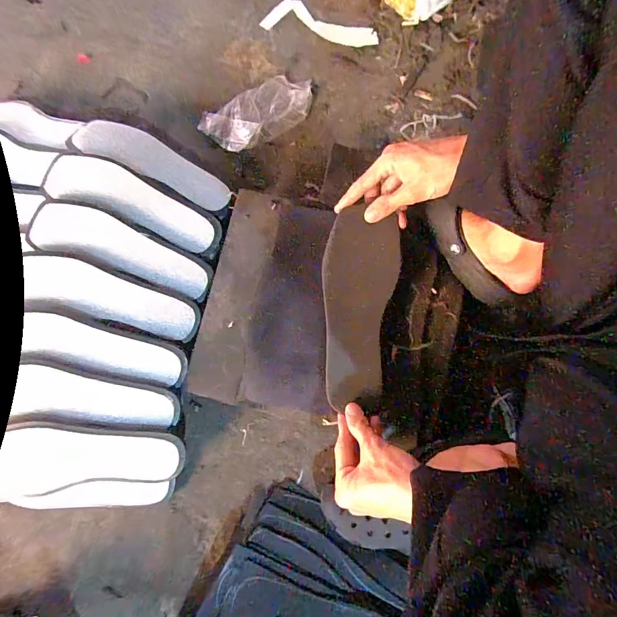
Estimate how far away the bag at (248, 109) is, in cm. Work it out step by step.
Opposite edges: (209, 138), (312, 83)
Physical size ~ 19.7 cm
Apparent size = sqrt((312 - 209)**2 + (138 - 83)**2) = 117 px
Focal length ~ 380 px
Depth = focal length * physical size / apparent size = 380 * 19.7 / 117 = 64.0 cm
